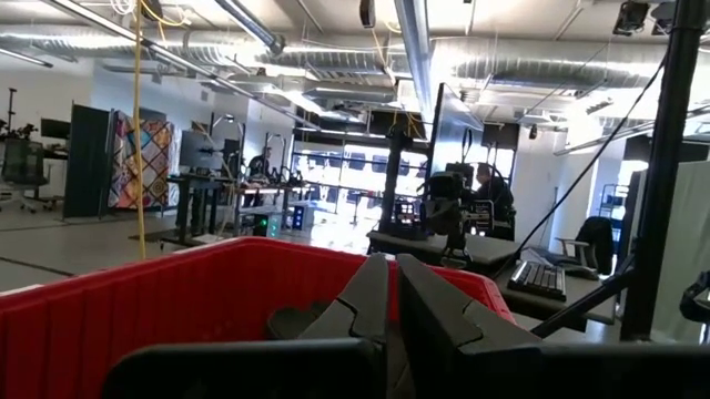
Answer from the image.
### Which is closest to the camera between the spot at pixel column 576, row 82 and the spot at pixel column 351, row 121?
The spot at pixel column 576, row 82

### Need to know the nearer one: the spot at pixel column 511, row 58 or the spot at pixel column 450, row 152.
The spot at pixel column 450, row 152

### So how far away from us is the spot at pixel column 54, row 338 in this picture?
0.31 metres

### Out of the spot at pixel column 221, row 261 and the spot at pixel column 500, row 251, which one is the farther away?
The spot at pixel column 500, row 251

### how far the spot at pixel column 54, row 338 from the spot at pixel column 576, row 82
4.75 metres

